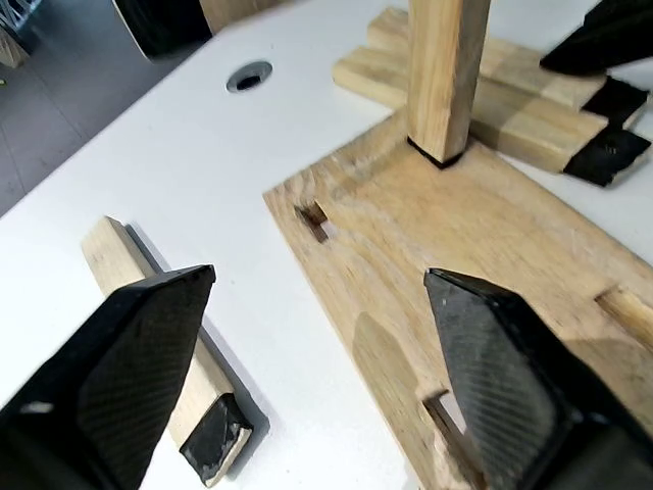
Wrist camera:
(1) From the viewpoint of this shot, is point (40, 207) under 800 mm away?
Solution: Yes
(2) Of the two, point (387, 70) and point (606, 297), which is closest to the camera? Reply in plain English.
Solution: When point (387, 70) and point (606, 297) are compared by distance to the camera, the closer is point (606, 297).
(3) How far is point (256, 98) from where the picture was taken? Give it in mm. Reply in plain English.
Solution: The distance from the camera to point (256, 98) is 330 mm.
